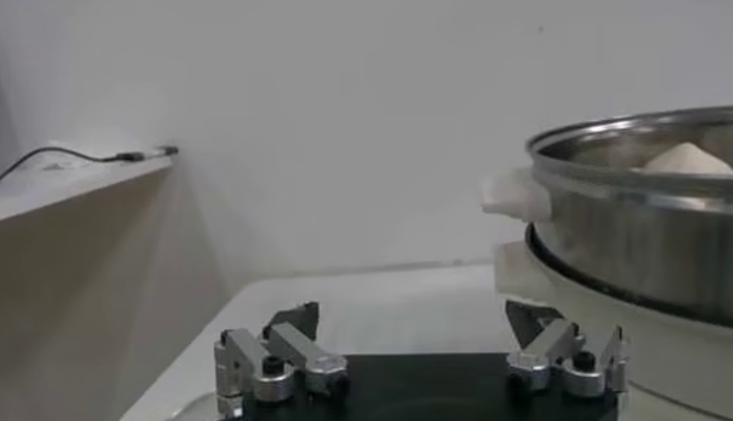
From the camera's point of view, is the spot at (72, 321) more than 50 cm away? yes
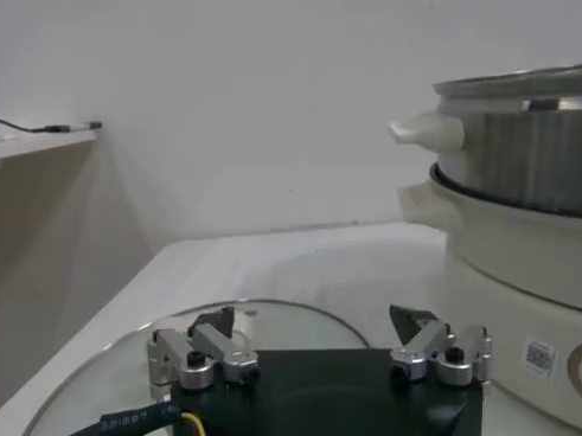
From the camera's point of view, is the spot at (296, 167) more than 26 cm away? yes
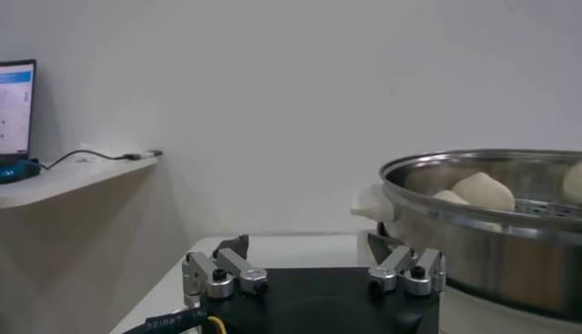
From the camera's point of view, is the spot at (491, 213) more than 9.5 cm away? yes
